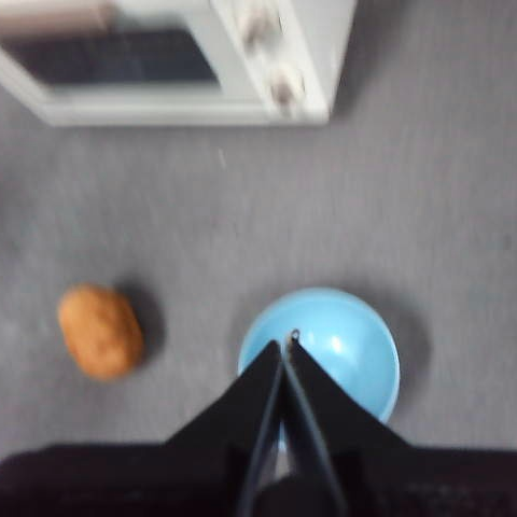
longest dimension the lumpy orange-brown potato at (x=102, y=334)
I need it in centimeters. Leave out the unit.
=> 9.1
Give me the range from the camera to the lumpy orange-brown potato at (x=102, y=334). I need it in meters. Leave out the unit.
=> 0.421
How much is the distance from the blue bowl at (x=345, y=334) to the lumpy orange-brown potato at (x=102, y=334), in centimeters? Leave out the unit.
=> 20.8
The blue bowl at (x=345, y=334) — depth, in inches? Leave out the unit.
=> 15.4
